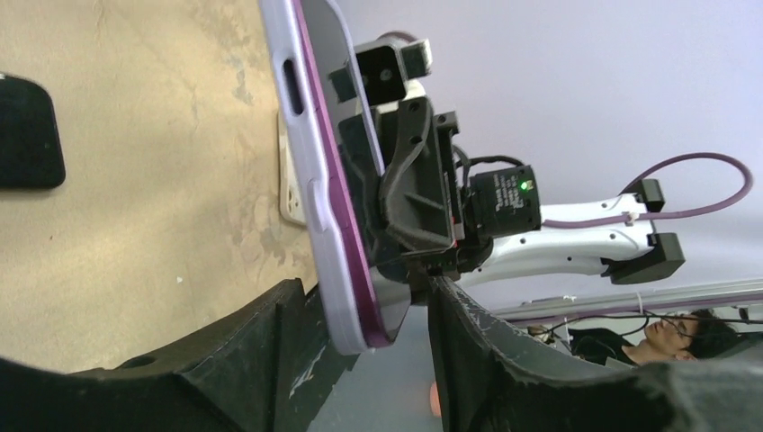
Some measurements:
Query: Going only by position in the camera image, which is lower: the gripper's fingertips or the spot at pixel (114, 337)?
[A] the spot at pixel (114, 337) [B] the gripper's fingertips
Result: A
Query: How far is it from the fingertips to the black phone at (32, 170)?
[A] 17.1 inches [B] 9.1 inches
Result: B
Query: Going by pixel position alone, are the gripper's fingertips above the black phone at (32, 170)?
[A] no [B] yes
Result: A
